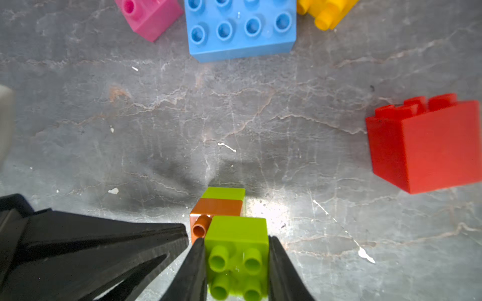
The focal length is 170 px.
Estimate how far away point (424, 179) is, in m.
0.088
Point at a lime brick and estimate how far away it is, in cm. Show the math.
Location: (215, 192)
Opposite edges: (204, 192), (245, 194)
Size in pixels = √((245 − 204)² + (194 − 192)²) = 41 px
Physical size ≈ 3.1 cm
Distance from the camera = focal length × physical size / size in pixels = 170 × 3.1 / 41 = 12.9 cm
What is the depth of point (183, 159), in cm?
14.0
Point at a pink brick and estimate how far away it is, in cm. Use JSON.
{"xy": [149, 16], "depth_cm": 10.6}
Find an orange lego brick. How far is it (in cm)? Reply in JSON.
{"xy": [209, 207], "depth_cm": 11.1}
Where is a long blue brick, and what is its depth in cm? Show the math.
Location: (233, 28)
Opposite edges: (187, 31), (296, 31)
Size in pixels = 296 − 187 = 109 px
Physical size ≈ 6.3 cm
Distance from the camera = focal length × physical size / size in pixels = 170 × 6.3 / 109 = 9.8 cm
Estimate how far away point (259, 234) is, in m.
0.086
